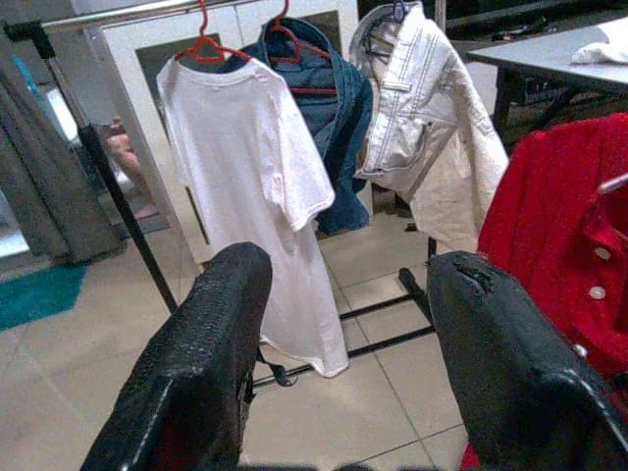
Question: Depth estimate for the dark blue garment, please. Use inches.
Answer: 28.3 in

Question: From this vantage point, how far off is the white T-shirt, in inches?
Answer: 30.9 in

